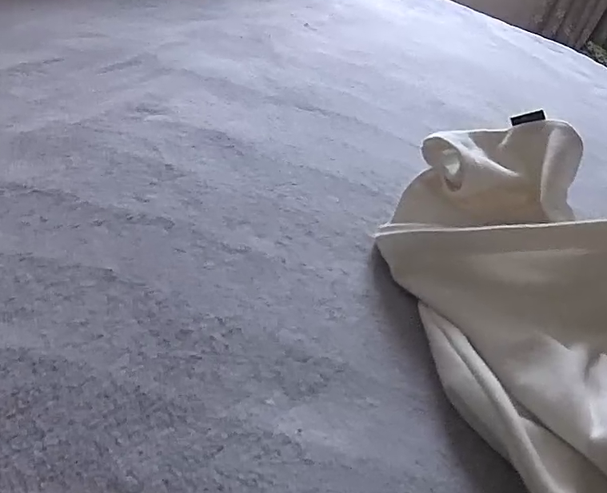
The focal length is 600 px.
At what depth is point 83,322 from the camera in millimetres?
260

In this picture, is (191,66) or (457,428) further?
(191,66)

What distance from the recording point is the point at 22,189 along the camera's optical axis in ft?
1.087

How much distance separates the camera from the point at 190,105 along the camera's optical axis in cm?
47.1

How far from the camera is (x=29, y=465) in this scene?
0.196 meters

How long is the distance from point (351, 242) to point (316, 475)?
171 millimetres

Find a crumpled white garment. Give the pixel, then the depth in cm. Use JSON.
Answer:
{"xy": [549, 324], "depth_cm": 29.2}

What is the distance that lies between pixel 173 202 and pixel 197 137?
3.62 inches

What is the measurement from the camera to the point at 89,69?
1.629 feet

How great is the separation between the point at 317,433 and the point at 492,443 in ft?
0.272

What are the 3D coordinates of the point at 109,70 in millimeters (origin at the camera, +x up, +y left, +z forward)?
(162, 173, 502)

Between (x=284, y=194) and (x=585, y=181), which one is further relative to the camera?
(x=585, y=181)

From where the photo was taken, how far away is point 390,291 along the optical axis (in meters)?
0.335

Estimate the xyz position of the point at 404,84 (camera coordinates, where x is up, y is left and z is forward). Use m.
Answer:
(0.188, -0.109, 0.660)

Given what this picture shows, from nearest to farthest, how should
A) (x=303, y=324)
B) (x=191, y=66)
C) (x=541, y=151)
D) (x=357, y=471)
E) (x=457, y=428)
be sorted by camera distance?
(x=357, y=471), (x=457, y=428), (x=303, y=324), (x=541, y=151), (x=191, y=66)

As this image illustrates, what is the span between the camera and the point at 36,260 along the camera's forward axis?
0.286 meters

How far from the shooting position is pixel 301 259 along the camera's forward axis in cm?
33.6

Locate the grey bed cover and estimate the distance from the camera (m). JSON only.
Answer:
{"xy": [101, 204], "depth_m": 0.336}

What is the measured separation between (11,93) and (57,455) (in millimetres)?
338
